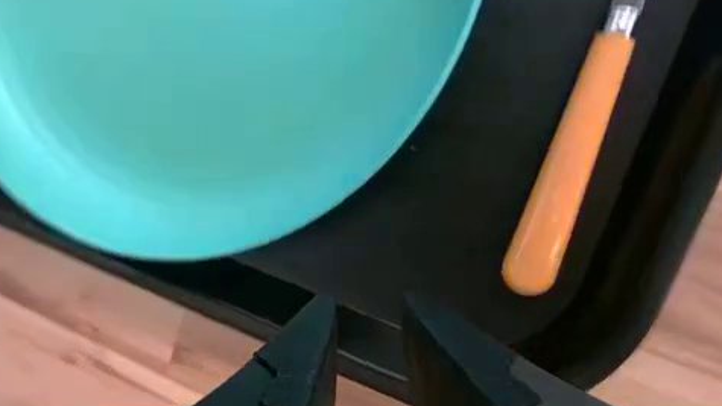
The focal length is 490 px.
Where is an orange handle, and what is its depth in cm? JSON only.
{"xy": [538, 245], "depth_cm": 18.3}
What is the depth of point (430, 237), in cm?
20.5
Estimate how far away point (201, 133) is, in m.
0.22
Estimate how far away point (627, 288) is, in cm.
17.2
